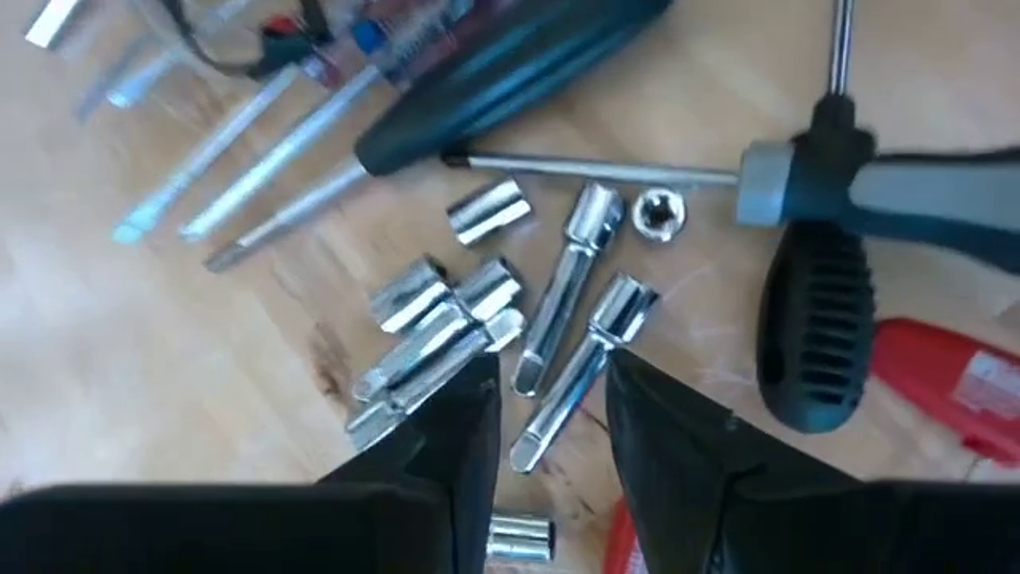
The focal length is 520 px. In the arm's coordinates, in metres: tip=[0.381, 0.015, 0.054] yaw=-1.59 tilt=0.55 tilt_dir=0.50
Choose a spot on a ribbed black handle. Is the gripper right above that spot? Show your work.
Ribbed black handle: at (550, 37)
Going straight down, the gripper lands at: (592, 365)
Gap right in the picture ~ -0.009 m
Gap up in the picture ~ 0.101 m
Picture right, in the arm's axes = (cos(yaw), sin(yaw)) = (cos(-1.59), sin(-1.59)) = (-0.019, -1.000)
Picture up, in the arm's axes = (-sin(yaw), cos(yaw)) = (1.000, -0.019)
Move = gap right * picture right + gap up * picture up = -0.009 * (-0.019, -1.000) + 0.101 * (1.000, -0.019) = (0.101, 0.007) m
Target = tip + move = (0.381, 0.015) + (0.101, 0.007) = (0.482, 0.022) m
Length of the move = sqrt(0.101**2 + 0.007**2) = 0.101 m
Lined up (within 0.02 m)? 0.101 >= 0.02, so no
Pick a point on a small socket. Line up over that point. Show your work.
Small socket: at (657, 214)
Going straight down, the gripper lands at: (592, 365)
Gap right in the picture ~ 0.021 m
Gap up in the picture ~ 0.048 m
Picture right, in the arm's axes = (cos(yaw), sin(yaw)) = (cos(-1.59), sin(-1.59)) = (-0.019, -1.000)
Picture up, in the arm's axes = (-sin(yaw), cos(yaw)) = (1.000, -0.019)
Move = gap right * picture right + gap up * picture up = 0.021 * (-0.019, -1.000) + 0.048 * (1.000, -0.019) = (0.048, -0.022) m
Target = tip + move = (0.381, 0.015) + (0.048, -0.022) = (0.429, -0.007) m
Length of the move = sqrt(0.048**2 + (-0.022)**2) = 0.053 m
Lined up before moving (within 0.02 m)? 0.053 >= 0.02, so no
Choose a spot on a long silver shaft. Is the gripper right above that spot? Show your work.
Long silver shaft: at (321, 120)
Going straight down, the gripper lands at: (592, 365)
Gap right in the picture ~ -0.105 m
Gap up in the picture ~ 0.093 m
Picture right, in the arm's axes = (cos(yaw), sin(yaw)) = (cos(-1.59), sin(-1.59)) = (-0.019, -1.000)
Picture up, in the arm's axes = (-sin(yaw), cos(yaw)) = (1.000, -0.019)
Move = gap right * picture right + gap up * picture up = -0.105 * (-0.019, -1.000) + 0.093 * (1.000, -0.019) = (0.095, 0.103) m
Target = tip + move = (0.381, 0.015) + (0.095, 0.103) = (0.476, 0.118) m
Length of the move = sqrt(0.095**2 + 0.103**2) = 0.140 m
Lined up (within 0.02 m)? 0.140 >= 0.02, so no
